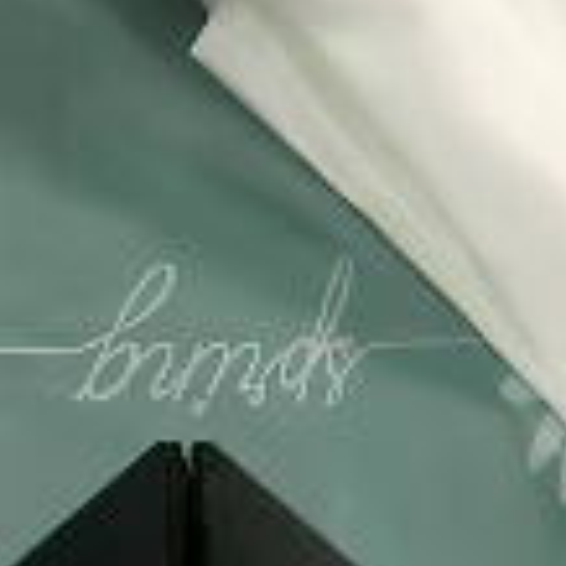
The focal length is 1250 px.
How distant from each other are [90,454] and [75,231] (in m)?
0.059

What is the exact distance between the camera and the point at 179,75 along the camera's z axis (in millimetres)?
341

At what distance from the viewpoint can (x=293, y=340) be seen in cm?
36.7

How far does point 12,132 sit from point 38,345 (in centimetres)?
5.4

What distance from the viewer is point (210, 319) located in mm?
348

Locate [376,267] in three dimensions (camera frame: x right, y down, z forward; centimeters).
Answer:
(2.9, -0.5, 38.6)

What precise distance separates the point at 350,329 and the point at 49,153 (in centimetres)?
11.2

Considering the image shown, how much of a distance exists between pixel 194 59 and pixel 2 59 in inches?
2.29

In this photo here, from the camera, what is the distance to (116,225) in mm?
330

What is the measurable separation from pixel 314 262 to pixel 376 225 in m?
0.027

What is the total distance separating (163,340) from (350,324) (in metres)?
0.067

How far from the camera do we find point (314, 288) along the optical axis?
371mm

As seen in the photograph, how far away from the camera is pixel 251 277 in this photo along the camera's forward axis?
0.357m

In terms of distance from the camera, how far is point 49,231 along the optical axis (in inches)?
12.49

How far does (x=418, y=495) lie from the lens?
15.67 inches

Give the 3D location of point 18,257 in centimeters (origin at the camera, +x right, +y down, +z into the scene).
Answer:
(-6.7, -0.7, 31.2)

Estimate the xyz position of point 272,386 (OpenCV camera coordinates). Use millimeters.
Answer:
(-3, 30, 362)

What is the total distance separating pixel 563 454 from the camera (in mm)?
441
